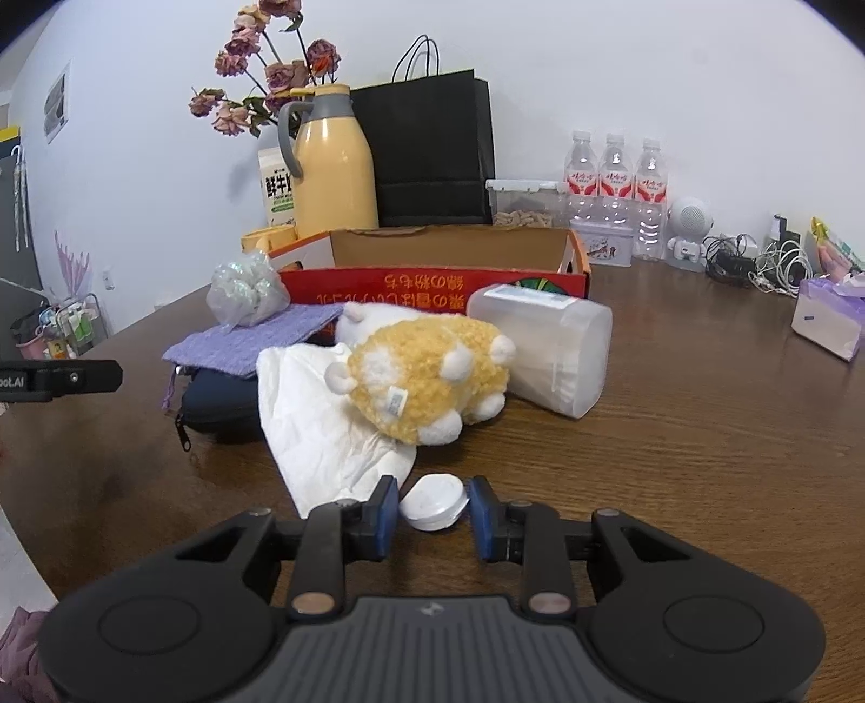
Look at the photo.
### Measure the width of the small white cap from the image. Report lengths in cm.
2.7 centimeters

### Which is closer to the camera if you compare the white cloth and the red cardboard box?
The white cloth

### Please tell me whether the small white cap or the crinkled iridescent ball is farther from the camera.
The crinkled iridescent ball

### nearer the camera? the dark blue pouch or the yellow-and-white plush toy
The yellow-and-white plush toy

